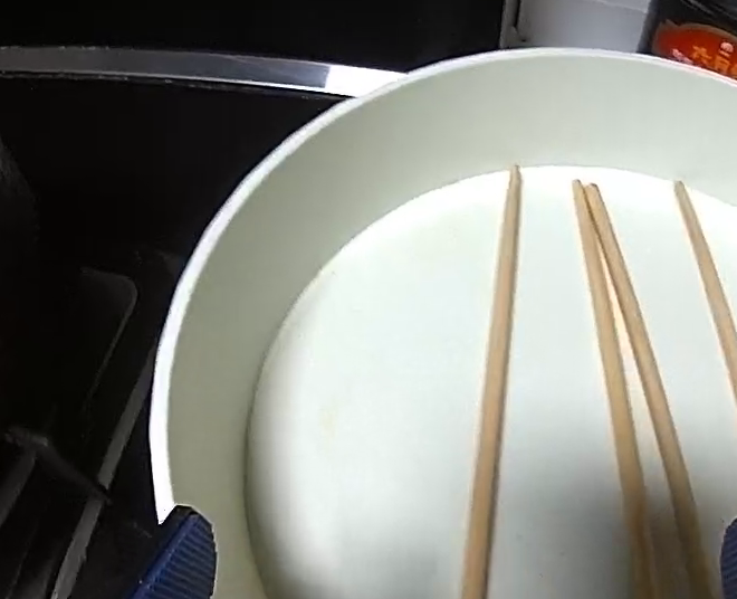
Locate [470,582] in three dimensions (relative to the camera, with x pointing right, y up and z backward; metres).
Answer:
(0.029, -0.085, -0.192)

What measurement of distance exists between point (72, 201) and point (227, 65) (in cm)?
12.1

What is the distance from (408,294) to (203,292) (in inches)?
3.40

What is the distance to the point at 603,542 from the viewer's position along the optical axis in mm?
197

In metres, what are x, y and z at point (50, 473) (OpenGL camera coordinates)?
(-0.108, -0.056, -0.207)

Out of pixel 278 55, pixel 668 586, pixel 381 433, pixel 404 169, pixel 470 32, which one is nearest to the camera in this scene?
pixel 668 586

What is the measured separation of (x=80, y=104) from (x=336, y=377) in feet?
0.89

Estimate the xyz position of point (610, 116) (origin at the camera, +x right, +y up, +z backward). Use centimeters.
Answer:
(10.0, 7.8, -26.9)

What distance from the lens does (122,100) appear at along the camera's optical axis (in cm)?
38.5

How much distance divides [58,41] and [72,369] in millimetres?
262

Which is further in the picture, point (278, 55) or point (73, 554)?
point (278, 55)

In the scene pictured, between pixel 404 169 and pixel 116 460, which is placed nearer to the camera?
pixel 116 460

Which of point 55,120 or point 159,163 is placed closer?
point 159,163

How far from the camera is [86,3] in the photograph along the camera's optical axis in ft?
1.25

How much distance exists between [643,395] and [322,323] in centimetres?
11.8

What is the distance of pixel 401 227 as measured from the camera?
274mm

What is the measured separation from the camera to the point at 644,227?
0.883ft

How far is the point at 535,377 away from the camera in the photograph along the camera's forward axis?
0.23 m

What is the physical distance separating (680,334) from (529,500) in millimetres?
90

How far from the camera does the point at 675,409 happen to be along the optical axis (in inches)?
8.75

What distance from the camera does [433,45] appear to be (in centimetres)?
34.2

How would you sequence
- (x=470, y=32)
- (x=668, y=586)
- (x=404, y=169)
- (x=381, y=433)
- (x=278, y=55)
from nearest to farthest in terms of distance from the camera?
(x=668, y=586) < (x=381, y=433) < (x=404, y=169) < (x=470, y=32) < (x=278, y=55)

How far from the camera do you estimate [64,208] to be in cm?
33.5
